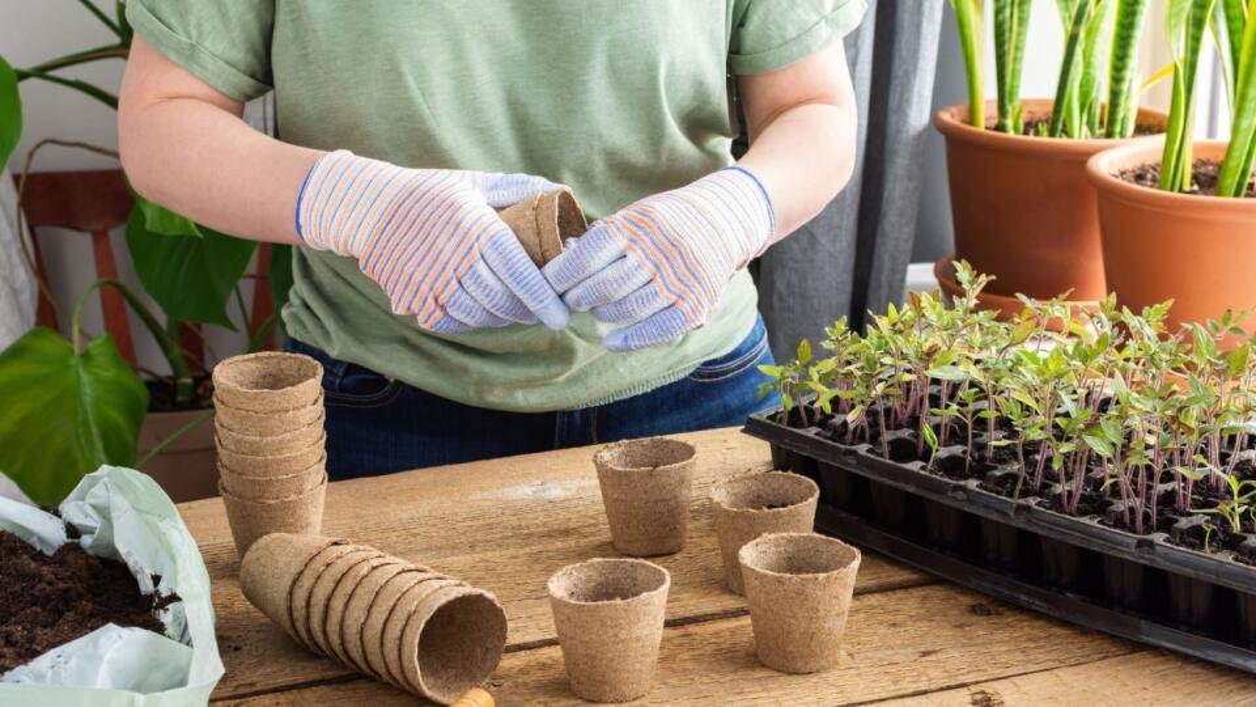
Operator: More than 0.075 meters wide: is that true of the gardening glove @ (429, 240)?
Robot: yes
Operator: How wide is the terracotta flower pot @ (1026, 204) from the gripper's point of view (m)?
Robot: Something like 0.23 meters.
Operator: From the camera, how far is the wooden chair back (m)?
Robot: 2.37 meters or so.
